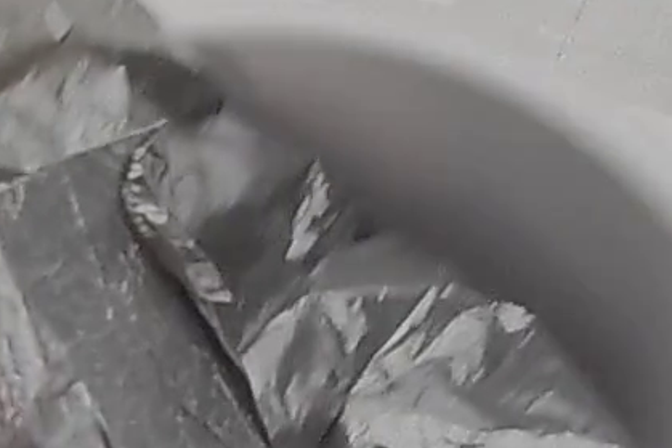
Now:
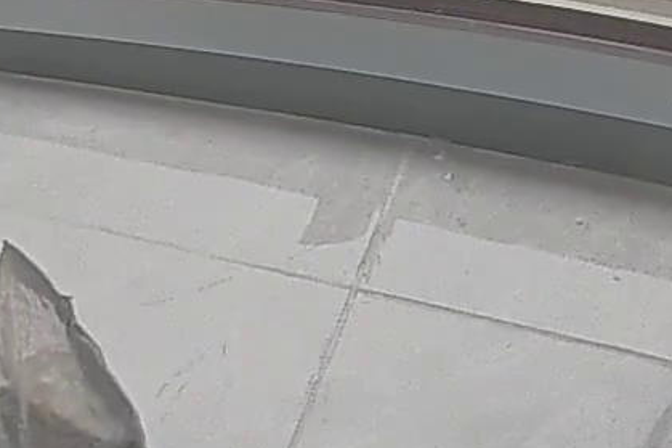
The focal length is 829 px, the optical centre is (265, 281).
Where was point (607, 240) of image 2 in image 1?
out of view
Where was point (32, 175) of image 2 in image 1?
out of view
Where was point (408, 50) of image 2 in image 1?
out of view
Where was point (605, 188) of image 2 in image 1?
out of view
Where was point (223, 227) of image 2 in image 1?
out of view
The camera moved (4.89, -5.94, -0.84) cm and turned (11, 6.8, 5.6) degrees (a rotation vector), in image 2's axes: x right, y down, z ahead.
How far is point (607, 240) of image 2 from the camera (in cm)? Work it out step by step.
Same point in image 1: out of view, so can't triangulate
Depth ≈ 43.9 cm
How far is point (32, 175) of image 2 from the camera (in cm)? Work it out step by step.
Same point in image 1: out of view, so can't triangulate
Depth ≈ 53.6 cm
